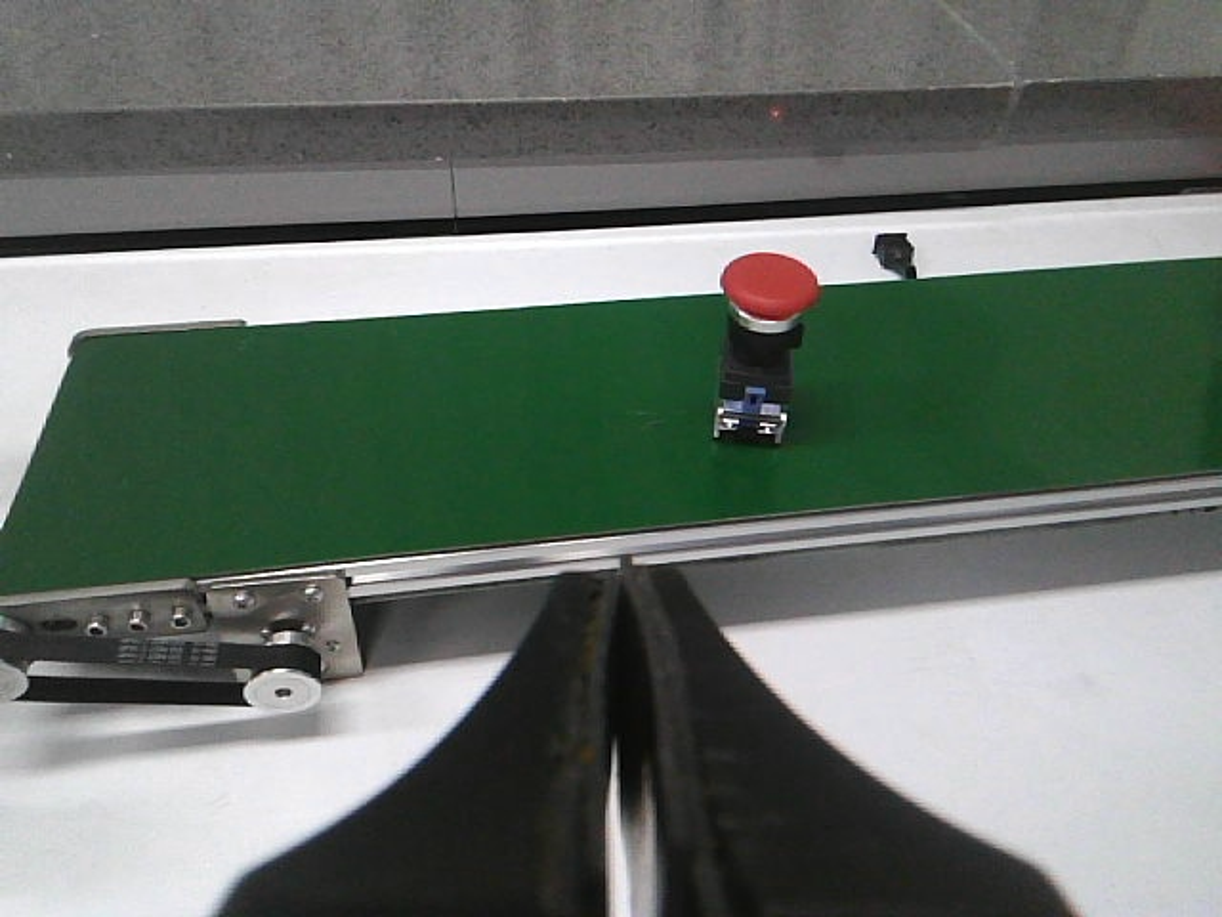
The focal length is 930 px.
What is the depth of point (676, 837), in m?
0.067
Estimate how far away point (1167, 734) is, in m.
0.384
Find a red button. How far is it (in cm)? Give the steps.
Location: (774, 287)
Edges: (722, 286), (820, 286)
Size in pixels = 820 − 722 = 98 px
Physical size ≈ 3.7 cm
Depth = focal length × physical size ÷ size in pixels = 930 × 3.7 ÷ 98 = 35.1 cm
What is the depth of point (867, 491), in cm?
38.2
